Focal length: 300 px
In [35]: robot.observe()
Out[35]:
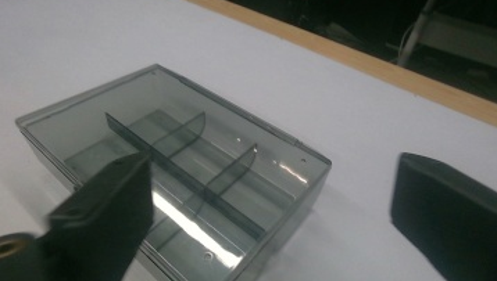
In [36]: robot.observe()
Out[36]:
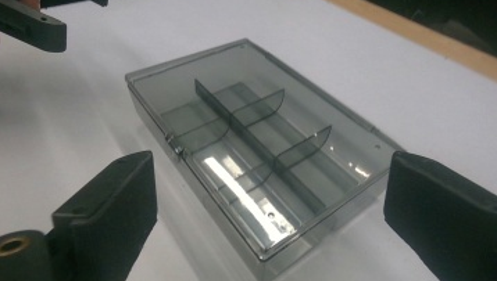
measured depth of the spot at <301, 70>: 0.350 m
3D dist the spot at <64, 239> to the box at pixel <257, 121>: 0.233 m
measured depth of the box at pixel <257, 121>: 0.285 m
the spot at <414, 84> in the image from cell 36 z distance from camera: 0.337 m
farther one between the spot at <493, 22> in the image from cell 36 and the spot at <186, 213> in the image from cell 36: The spot at <493, 22> in the image from cell 36
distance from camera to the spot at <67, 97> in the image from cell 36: 0.301 m
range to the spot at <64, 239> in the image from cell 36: 0.060 m
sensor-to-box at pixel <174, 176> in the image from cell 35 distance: 0.241 m
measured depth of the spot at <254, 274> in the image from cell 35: 0.184 m
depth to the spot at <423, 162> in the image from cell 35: 0.086 m
